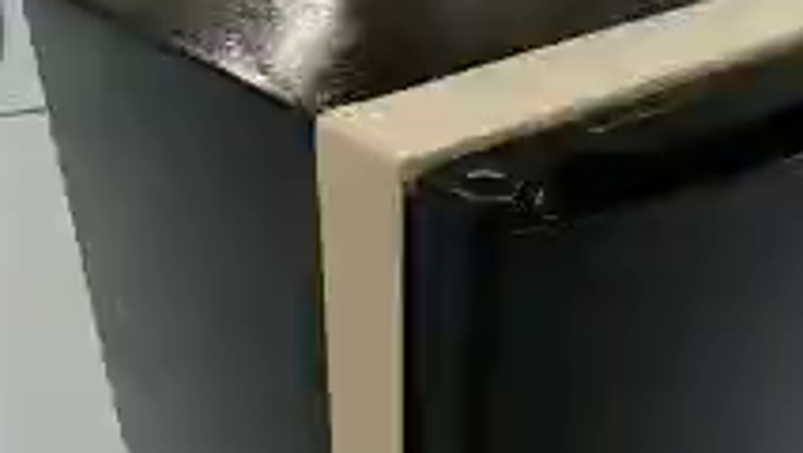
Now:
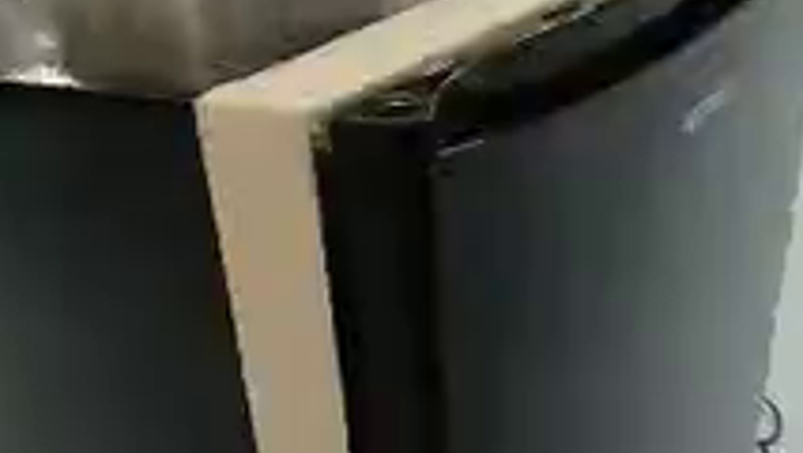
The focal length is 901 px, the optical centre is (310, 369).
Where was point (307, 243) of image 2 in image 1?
[389, 278]
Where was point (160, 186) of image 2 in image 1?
[282, 186]
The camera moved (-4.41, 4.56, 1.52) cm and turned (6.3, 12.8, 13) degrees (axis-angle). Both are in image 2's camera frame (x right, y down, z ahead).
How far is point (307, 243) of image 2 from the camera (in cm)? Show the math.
Same point in image 1: (389, 278)
Lens distortion: small
Without the rotation = (389, 278) rotated by (-6.3, -12.8, -13) degrees = (177, 384)
Shift in y = 384 - 243 = 141 px
Pixels from centre = 384 - 369 = 15 px
Depth = (focal length * move down - pixels from centre * move ahead) / shift = (901 * 4.56 - 15 * 1.52) / 141 = (4108.56 - 22.8) / 141 = 4085.76 / 141 = 29.0 cm
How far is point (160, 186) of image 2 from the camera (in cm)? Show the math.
Same point in image 1: (282, 186)
Lens distortion: small
Without the rotation = (282, 186) rotated by (-6.3, -12.8, -13) degrees = (49, 316)
Shift in y = 316 - 186 = 130 px
Pixels from centre = 316 - 369 = -53 px
Depth = (focal length * move down - pixels from centre * move ahead) / shift = (901 * 4.56 - (-53) * 1.52) / 130 = (4108.56 - (-80.56)) / 130 = 4189.12 / 130 = 32.2 cm
